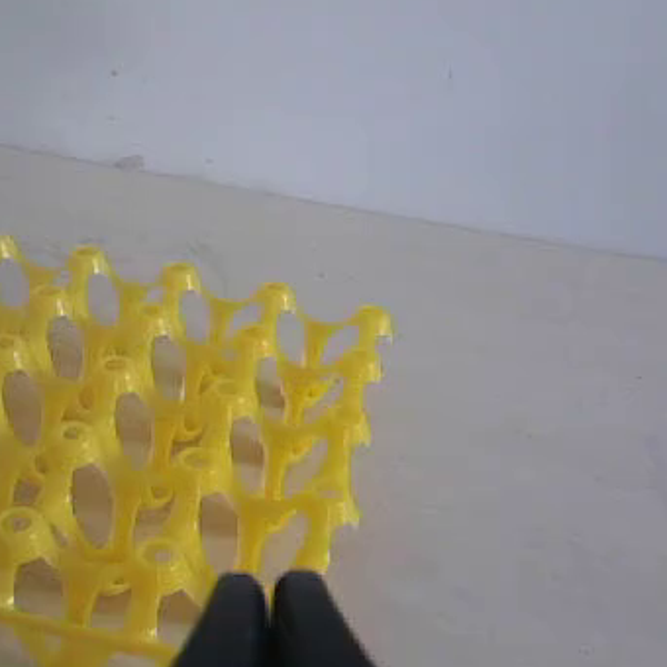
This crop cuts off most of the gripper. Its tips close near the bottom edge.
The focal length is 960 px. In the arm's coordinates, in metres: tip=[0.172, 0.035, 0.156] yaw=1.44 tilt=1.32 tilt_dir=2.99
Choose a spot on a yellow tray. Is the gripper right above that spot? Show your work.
Yellow tray: at (20, 526)
Going straight down, the gripper lands: below the picture
Gap right in the picture ≈ -0.072 m
Gap up in the picture ≈ 0.160 m
Picture right, in the arm's axes = (cos(yaw), sin(yaw)) = (cos(1.44), sin(1.44)) = (0.130, 0.991)
Picture up, in the arm's axes = (-sin(yaw), cos(yaw)) = (-0.991, 0.130)
Move = gap right × picture right + gap up × picture up = -0.072 × (0.130, 0.991) + 0.160 × (-0.991, 0.130) = (-0.168, -0.051) m
New position = tip + move = (0.172, 0.035) + (-0.168, -0.051) = (0.004, -0.016) m
Length of the move = √((-0.168)² + (-0.051)²) = 0.176 m
Lined up (within 0.02 m)? 0.176 ≥ 0.02, so no
